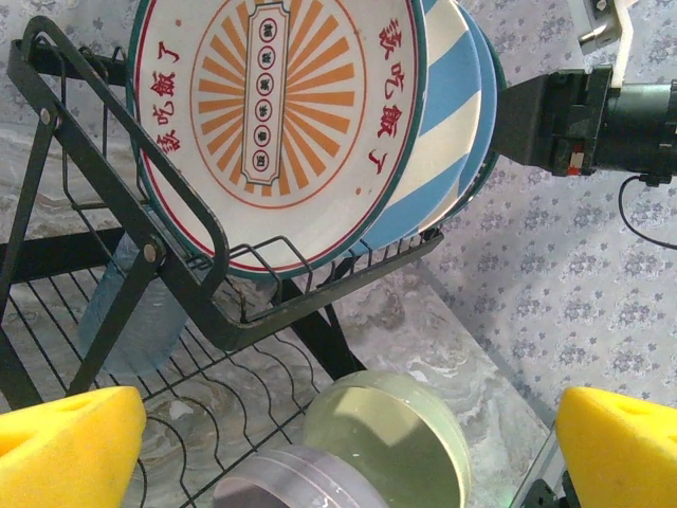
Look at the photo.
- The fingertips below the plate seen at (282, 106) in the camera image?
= yes
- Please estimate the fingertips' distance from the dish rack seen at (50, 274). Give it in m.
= 0.401
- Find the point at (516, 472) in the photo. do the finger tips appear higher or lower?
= higher
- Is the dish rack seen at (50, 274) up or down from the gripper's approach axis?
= down
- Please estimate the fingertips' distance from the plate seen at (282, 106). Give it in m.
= 0.183
